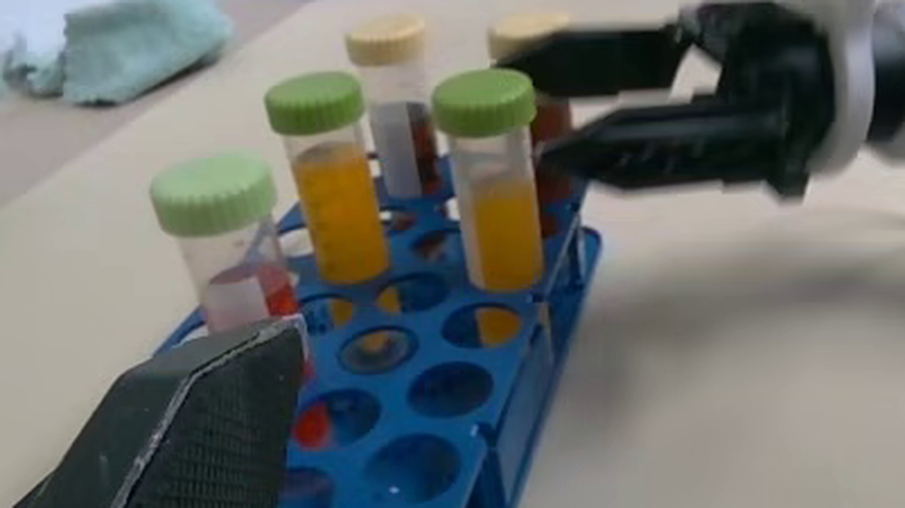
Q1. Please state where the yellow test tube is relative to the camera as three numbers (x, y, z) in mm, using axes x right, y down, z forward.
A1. -14, -53, 284

